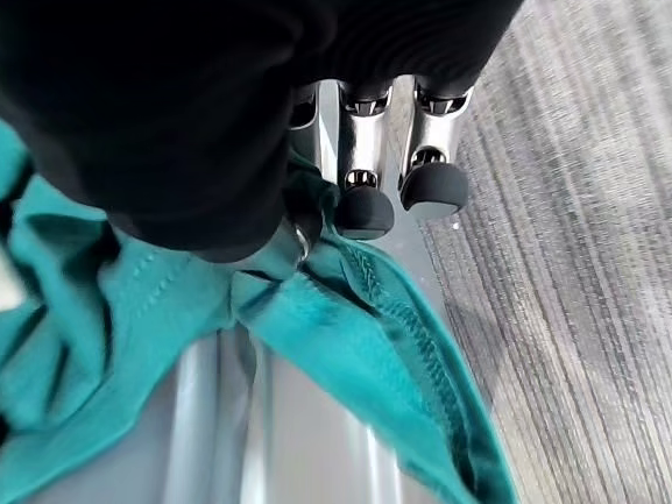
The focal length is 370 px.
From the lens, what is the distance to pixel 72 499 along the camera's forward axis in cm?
9.4

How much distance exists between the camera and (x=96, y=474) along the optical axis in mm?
94

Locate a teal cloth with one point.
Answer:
(349,320)

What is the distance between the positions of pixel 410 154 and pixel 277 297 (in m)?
0.061

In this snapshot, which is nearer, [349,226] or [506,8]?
[506,8]

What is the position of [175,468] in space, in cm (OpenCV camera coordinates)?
(-4.4, 5.9, 9.5)

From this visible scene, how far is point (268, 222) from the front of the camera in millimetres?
85

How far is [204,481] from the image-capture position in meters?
0.101

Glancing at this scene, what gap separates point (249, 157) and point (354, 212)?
2.25 inches

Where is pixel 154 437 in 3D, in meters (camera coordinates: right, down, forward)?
(-0.050, 0.051, 0.095)

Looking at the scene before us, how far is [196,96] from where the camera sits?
51mm

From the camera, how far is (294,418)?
115 mm

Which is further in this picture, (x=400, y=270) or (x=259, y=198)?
(x=400, y=270)

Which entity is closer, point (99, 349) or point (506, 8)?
point (506, 8)

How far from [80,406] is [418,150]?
12.7 centimetres

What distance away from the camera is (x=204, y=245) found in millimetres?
79

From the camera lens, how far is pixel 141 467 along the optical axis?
94mm
